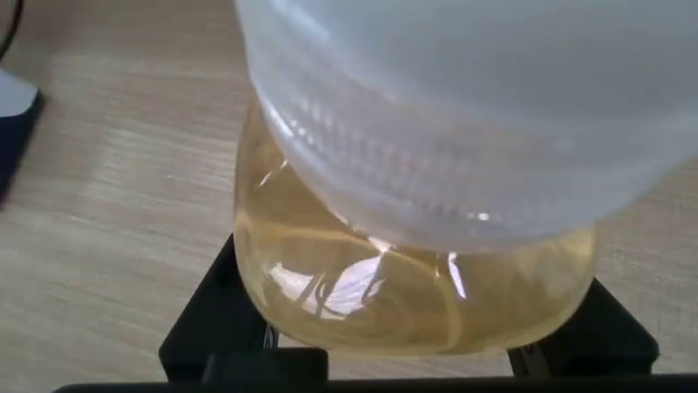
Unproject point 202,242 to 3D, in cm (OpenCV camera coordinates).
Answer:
(-10.2, 3.4, 24.9)

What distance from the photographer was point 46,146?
30.5 cm

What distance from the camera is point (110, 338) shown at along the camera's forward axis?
23.7cm

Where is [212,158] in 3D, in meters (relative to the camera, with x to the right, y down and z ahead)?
(-0.103, -0.027, 0.272)

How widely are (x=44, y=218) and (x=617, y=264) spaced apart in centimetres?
40.4

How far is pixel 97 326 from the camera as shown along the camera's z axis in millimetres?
242

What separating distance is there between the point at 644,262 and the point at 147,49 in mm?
409

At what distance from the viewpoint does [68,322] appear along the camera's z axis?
0.811 ft

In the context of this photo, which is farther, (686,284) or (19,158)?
(19,158)

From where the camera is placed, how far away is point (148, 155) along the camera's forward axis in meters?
0.285

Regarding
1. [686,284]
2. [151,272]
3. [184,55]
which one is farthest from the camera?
[184,55]

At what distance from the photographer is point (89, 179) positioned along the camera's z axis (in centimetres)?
28.7

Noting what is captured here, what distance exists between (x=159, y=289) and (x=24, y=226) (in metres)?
0.142

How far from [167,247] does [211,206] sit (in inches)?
1.64

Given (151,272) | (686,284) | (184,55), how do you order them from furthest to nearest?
1. (184,55)
2. (151,272)
3. (686,284)

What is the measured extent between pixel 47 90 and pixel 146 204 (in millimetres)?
173

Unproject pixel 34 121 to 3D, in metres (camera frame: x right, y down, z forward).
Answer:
(-0.271, -0.063, 0.305)

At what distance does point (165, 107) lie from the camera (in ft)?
0.983

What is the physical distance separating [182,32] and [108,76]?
7.9cm

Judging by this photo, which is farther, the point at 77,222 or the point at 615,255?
the point at 77,222

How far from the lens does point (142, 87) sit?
31.1 centimetres

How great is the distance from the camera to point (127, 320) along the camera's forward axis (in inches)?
9.43
